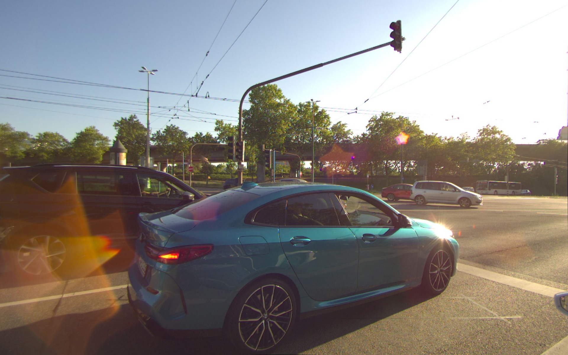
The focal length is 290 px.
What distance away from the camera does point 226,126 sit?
54201mm

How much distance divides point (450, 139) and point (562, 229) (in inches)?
2818

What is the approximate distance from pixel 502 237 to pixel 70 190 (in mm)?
9862

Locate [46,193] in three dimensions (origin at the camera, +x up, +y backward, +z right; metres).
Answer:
(-0.20, -4.36, -3.58)

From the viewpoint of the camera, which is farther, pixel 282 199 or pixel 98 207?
pixel 98 207

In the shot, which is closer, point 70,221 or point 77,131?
point 70,221

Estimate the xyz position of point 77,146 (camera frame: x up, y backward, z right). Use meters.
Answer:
(8.01, -73.36, -52.51)

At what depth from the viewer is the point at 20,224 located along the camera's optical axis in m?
4.13

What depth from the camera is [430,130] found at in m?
69.6

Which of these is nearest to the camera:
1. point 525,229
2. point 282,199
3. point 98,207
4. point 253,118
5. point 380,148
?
point 282,199

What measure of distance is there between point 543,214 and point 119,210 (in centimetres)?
1701

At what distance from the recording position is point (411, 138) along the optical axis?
2605 inches

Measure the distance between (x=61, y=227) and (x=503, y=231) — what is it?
11.0m

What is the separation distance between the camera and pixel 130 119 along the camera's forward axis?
6918cm

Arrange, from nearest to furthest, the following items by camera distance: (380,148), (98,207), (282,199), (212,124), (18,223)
1. (282,199)
2. (18,223)
3. (98,207)
4. (212,124)
5. (380,148)

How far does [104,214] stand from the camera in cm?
463

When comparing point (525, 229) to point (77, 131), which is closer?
point (525, 229)

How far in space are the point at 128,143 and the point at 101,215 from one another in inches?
3185

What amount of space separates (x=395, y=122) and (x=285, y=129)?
30468 millimetres

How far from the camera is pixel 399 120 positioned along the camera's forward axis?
67.5 m

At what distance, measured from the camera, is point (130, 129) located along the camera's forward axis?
6815 centimetres

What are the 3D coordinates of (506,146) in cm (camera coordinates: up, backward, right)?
(858, -7849, 5940)

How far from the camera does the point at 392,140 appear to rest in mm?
67460
